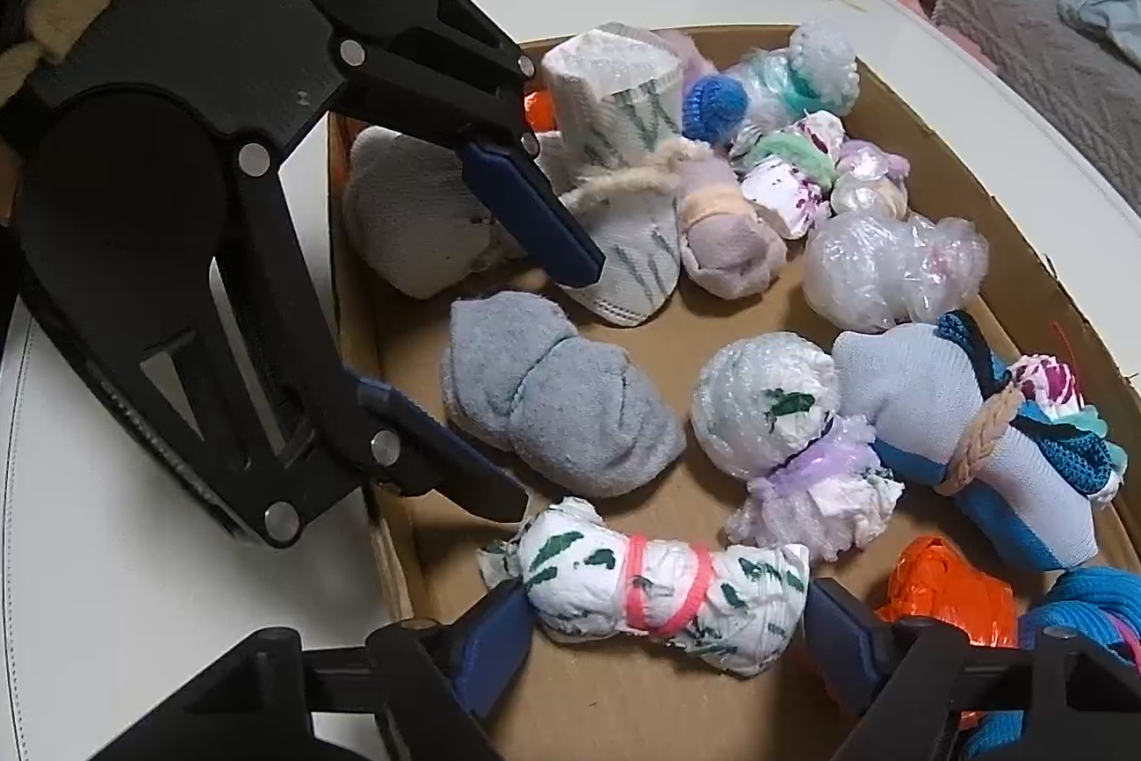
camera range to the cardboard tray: 6.4 in
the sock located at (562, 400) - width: 1.4 in
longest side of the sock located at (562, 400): 2.8 in
